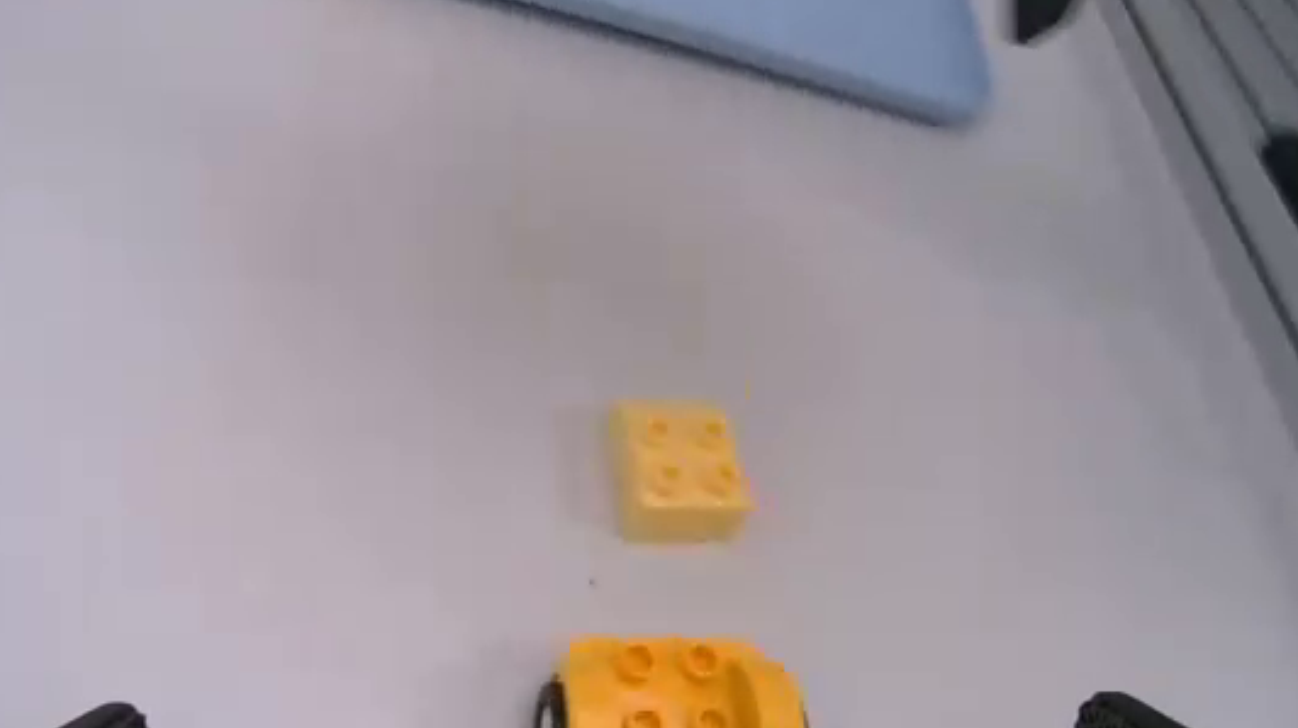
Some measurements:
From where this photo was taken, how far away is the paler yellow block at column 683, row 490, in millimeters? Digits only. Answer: 269
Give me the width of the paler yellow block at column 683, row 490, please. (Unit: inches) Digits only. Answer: 1.4
